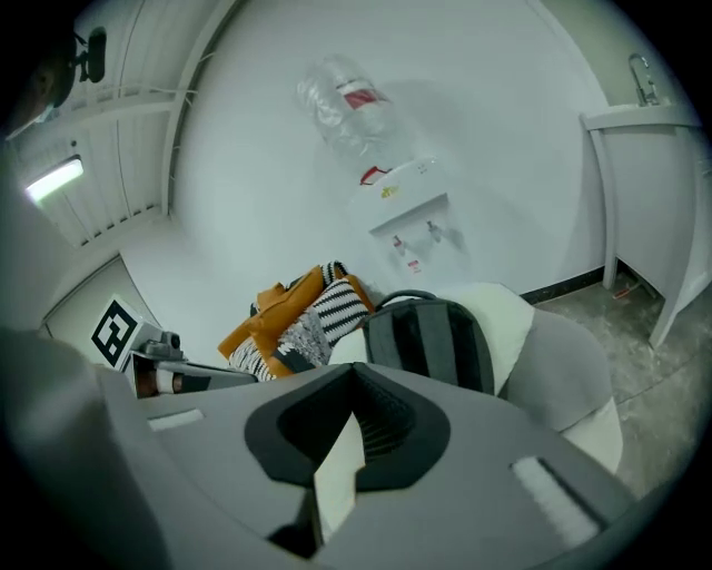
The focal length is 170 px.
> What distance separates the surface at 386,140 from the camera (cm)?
40.1 cm
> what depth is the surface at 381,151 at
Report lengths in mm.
421 mm
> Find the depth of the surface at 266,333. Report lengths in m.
0.631 m
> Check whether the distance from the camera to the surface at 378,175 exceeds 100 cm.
no
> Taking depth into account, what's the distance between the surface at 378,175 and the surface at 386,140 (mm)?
107 mm
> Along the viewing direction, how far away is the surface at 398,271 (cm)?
56.6 cm
